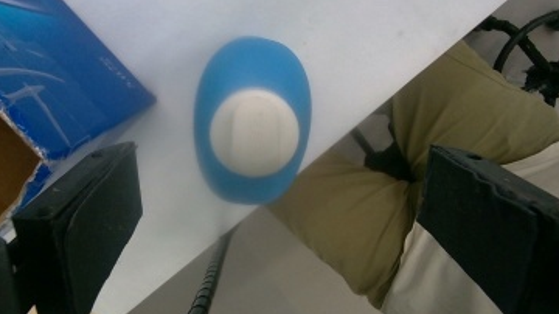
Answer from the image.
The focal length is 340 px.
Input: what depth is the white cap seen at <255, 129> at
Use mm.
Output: ~115 mm
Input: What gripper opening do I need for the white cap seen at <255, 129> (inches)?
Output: ~1.3 in
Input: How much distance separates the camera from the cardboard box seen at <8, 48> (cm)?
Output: ~16.9 cm
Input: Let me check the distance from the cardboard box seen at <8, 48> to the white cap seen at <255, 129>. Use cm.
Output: ~14.1 cm
